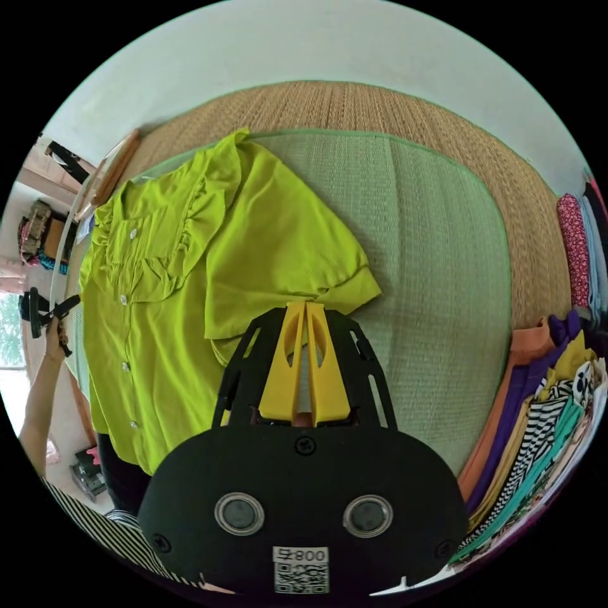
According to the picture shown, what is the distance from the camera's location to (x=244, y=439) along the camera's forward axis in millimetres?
45

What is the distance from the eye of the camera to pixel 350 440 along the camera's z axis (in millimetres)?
45

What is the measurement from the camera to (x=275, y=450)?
0.140ft

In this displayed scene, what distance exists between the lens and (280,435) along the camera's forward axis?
0.047m

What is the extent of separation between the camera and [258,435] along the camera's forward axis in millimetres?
46

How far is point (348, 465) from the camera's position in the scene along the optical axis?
39 millimetres

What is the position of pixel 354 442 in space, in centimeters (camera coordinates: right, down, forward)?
(1.5, 4.1, 4.5)

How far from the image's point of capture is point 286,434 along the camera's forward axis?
47mm

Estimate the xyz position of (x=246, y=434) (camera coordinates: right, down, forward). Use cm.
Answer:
(-1.9, 3.9, 4.6)

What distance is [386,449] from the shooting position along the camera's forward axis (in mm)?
42

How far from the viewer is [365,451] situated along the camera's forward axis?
4.2cm

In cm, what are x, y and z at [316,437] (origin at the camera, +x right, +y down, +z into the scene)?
(0.3, 3.9, 4.6)
